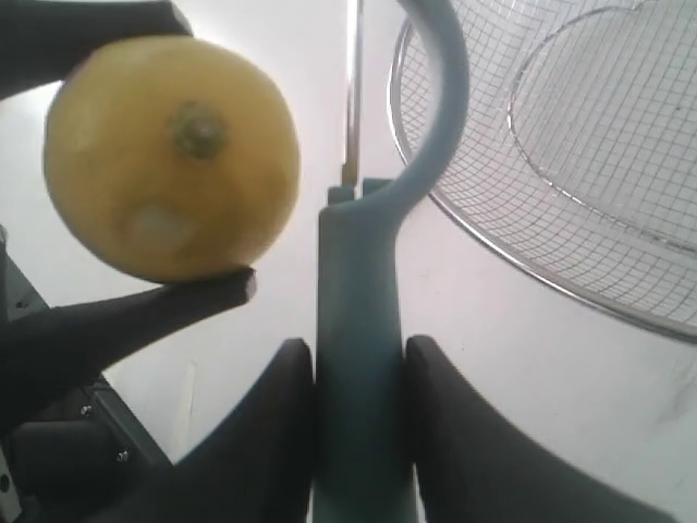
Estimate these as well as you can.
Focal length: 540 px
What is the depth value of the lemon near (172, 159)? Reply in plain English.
The distance between the lens and the lemon near (172, 159) is 102 millimetres.
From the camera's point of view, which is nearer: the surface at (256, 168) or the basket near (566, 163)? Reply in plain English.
Looking at the surface at (256, 168) and the basket near (566, 163), what sits nearer the lens is the surface at (256, 168).
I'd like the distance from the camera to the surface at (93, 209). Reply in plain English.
Along the camera's viewing axis, the surface at (93, 209) is 104 millimetres out.
